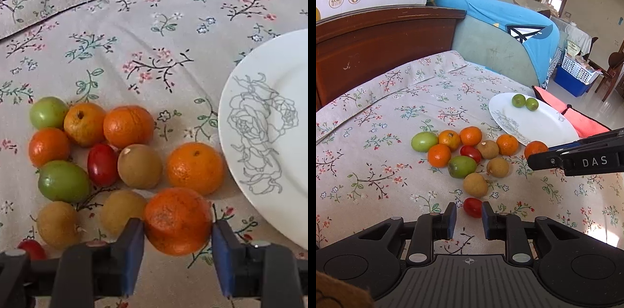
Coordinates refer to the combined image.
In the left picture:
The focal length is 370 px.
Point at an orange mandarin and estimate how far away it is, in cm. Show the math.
Pixel: (177, 220)
Opposite edges: (177, 187), (177, 256)
Span in pixels = 256 - 187 = 69 px
Real span ≈ 2.7 cm
Distance from the camera = focal length × real span / span in pixels = 370 × 2.7 / 69 = 14.5 cm
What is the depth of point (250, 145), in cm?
23.1
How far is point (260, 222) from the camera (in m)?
0.212
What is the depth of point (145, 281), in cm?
20.1
